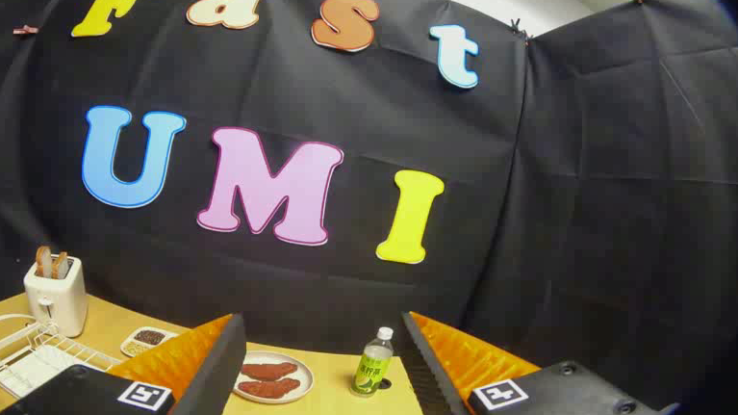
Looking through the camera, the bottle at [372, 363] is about 21.8 in away.
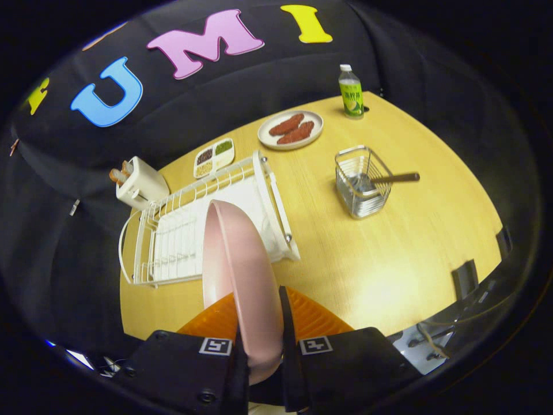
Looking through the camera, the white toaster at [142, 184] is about 18.0 in away.
